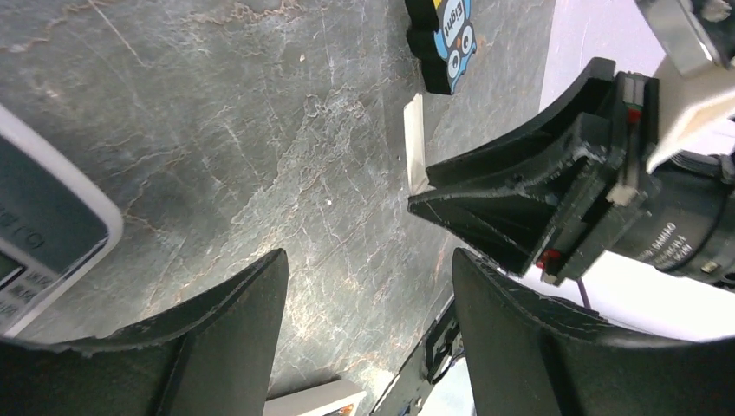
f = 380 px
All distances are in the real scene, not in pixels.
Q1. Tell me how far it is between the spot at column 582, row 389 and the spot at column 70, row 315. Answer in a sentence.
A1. The real-world distance between the spot at column 582, row 389 and the spot at column 70, row 315 is approximately 0.139 m.

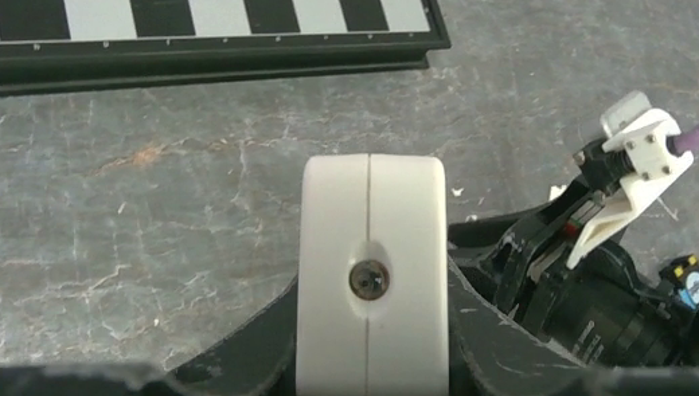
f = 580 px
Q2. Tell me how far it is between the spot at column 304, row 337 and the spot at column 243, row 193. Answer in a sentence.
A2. The real-world distance between the spot at column 304, row 337 and the spot at column 243, row 193 is approximately 0.315 m.

